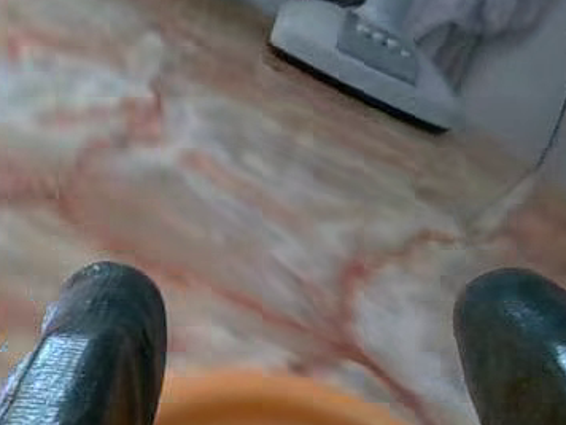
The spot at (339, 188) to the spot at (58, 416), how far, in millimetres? Straight line: 389 millimetres.
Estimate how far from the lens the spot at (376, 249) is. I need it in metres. That's 0.386 metres.
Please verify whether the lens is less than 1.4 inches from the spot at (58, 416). Nope.
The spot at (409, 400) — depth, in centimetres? Approximately 26.7 centimetres.
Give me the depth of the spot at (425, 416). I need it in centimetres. I'd say 26.2 centimetres.
